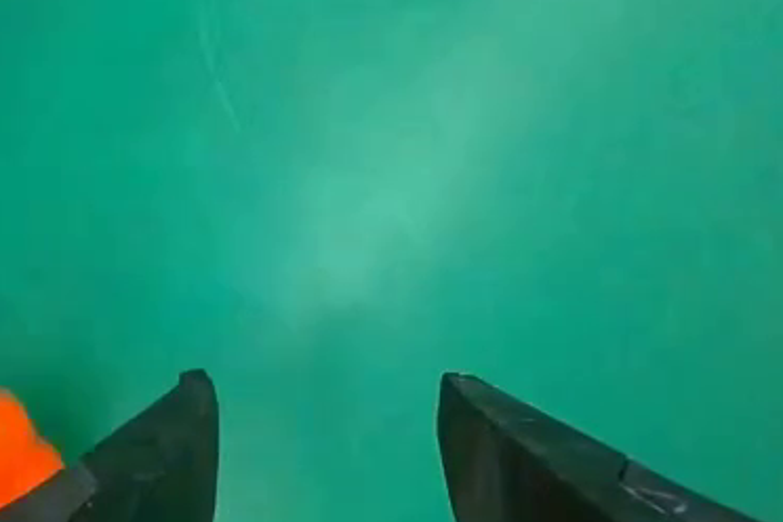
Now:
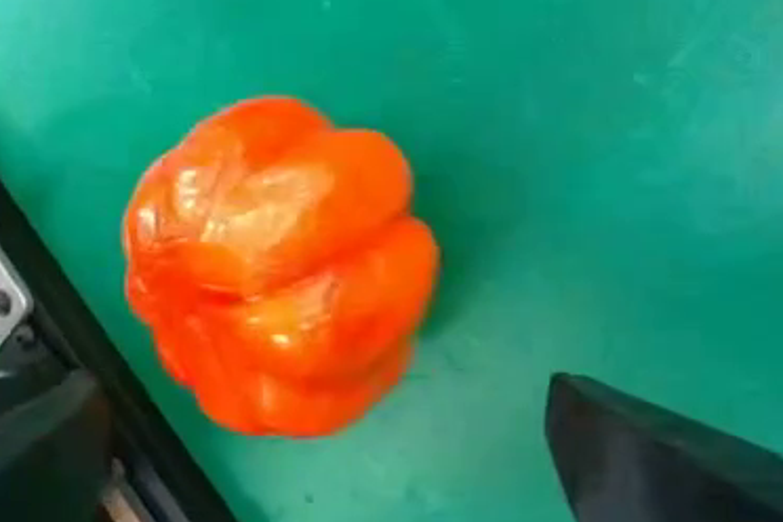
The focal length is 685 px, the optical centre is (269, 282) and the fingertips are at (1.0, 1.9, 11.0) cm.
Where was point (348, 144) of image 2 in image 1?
out of view
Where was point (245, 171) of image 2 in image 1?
out of view
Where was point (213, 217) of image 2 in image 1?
out of view
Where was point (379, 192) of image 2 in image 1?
[9, 433]
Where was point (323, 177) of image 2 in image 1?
out of view
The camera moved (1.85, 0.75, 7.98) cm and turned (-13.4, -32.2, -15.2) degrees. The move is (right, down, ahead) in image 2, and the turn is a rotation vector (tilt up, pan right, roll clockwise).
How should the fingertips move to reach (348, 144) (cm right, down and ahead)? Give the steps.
In image 1: out of view, so can't triangulate
Estimated depth ≈ 15.1 cm
Right of the camera = (x - centre x) * depth / focal length = (348 - 269) * 15.1 / 685 = 1.7 cm
Down from the camera = (y - centre y) * depth / focal length = (144 - 282) * 15.1 / 685 = -3.0 cm
Offset = (right, down, depth) - fingertips = (1.7, -3.0, 15.1) - (1.0, 1.9, 11.0) = (0.7, -4.9, 4.1) cm
Between the fingers? no
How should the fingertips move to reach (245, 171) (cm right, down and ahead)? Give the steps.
In image 1: out of view, so can't triangulate
Estimated depth ≈ 14.7 cm
Right of the camera = (x - centre x) * depth / focal length = (245 - 269) * 14.7 / 685 = -0.5 cm
Down from the camera = (y - centre y) * depth / focal length = (171 - 282) * 14.7 / 685 = -2.4 cm
Offset = (right, down, depth) - fingertips = (-0.5, -2.4, 14.7) - (1.0, 1.9, 11.0) = (-1.5, -4.3, 3.7) cm
Between the fingers? no
